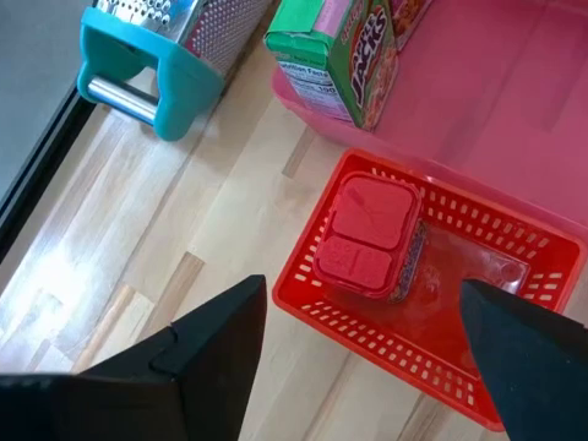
<question>How far is the pink tray at (x=551, y=108) displaced sideways from the gripper fingers? No need to be exact. Tell me briefly.</question>
<answer>Looks like 15 centimetres to the right.</answer>
<question>sideways move needed to align with the red basket at (x=407, y=335)? No need to be exact. Tell me briefly.</question>
<answer>4 centimetres to the right.</answer>
<question>Report the horizontal and vertical correction that brings the gripper in line with the green box at (x=333, y=48). No need to be exact. Answer in a sentence.</question>
<answer>Jog 1 centimetre to the left and 7 centimetres up.</answer>
<question>The pink tray at (x=551, y=108) — how far ahead of the fingertips along the approach axis? No need to be exact. Tell me briefly.</question>
<answer>20 centimetres.</answer>
<question>How far is the red basket at (x=407, y=335) in front of your fingers, counting only the gripper's forward direction? No need to be exact. Tell me briefly.</question>
<answer>Estimated 14 centimetres.</answer>
<question>What's the straight-line gap from fingertip to the red-lidded container at (x=375, y=210)? No need to be exact. Tell me briefly.</question>
<answer>11 centimetres in a straight line.</answer>
<question>Looking at this wrist-camera photo, should the end effector go up or down to be pointed right at the red basket at (x=407, y=335)? Answer in a sentence.</question>
<answer>It's down.</answer>
<question>What vertical correction in the tool frame aligns the tool tip with the pink tray at (x=551, y=108)? No need to be exact. Tell me briefly.</question>
<answer>Should be 4 centimetres up.</answer>
